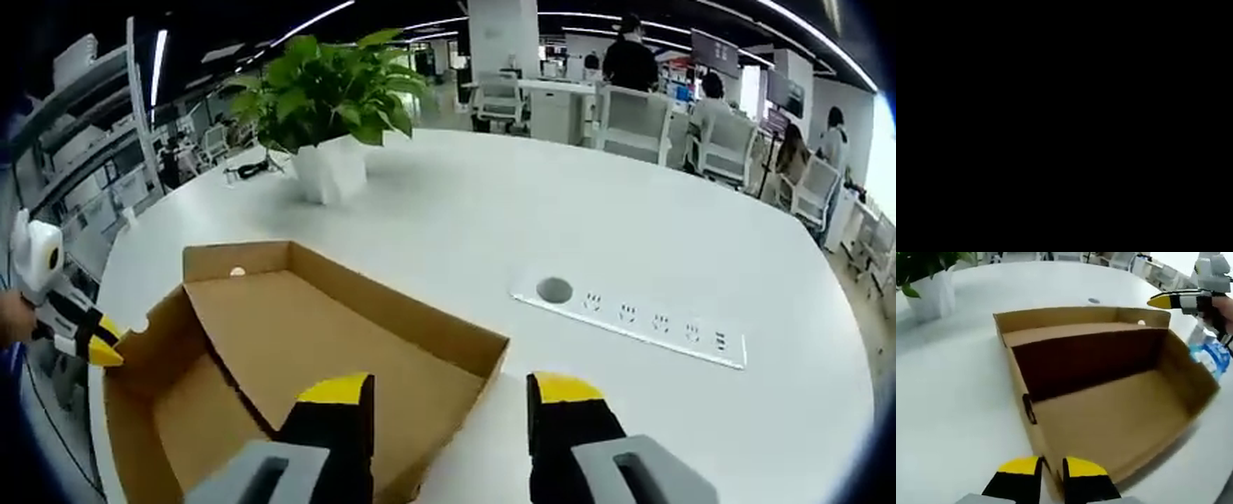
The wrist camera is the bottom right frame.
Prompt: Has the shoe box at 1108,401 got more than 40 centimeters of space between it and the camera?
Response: no

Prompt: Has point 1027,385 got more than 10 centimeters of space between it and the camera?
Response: yes

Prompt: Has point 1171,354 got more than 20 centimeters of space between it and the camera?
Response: yes

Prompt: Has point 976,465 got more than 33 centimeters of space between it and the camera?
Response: no

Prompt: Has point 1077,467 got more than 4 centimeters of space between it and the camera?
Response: yes

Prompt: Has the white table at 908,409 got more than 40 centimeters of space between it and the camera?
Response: no

